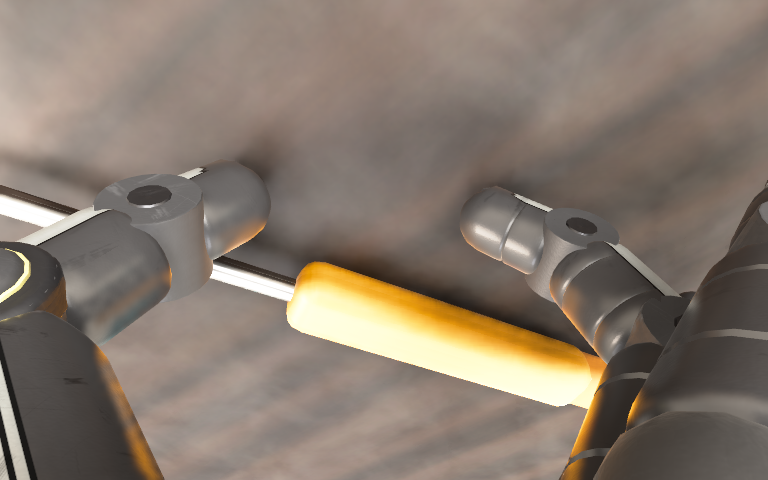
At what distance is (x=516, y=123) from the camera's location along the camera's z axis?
0.146 metres

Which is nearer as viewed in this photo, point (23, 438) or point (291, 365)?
point (23, 438)

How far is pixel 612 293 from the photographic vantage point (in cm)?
11.4

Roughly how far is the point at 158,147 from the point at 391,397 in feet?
0.504

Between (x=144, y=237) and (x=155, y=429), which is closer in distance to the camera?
(x=144, y=237)

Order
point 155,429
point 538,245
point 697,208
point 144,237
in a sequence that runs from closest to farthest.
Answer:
point 144,237
point 538,245
point 697,208
point 155,429

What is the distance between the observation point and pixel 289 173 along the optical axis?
15.6cm

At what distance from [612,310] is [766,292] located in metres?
0.049

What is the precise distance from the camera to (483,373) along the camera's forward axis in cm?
18.4

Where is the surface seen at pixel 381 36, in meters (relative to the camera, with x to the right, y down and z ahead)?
(-0.001, -0.057, 0.131)

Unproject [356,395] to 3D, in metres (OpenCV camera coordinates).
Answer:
(-0.013, 0.076, 0.228)

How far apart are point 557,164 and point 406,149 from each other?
0.051 meters

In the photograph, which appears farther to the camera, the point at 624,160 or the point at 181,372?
the point at 181,372

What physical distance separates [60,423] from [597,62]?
5.93 inches

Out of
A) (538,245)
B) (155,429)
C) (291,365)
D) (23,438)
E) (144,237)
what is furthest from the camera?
(155,429)

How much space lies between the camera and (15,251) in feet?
0.315

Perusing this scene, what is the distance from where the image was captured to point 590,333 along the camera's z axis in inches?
4.64

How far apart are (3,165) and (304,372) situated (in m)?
0.139

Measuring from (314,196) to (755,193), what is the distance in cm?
15.3

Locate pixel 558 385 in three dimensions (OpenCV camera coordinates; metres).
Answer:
(0.071, 0.059, 0.189)

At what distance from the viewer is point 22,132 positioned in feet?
0.480

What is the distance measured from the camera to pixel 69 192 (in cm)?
15.9

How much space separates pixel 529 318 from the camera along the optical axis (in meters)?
0.198
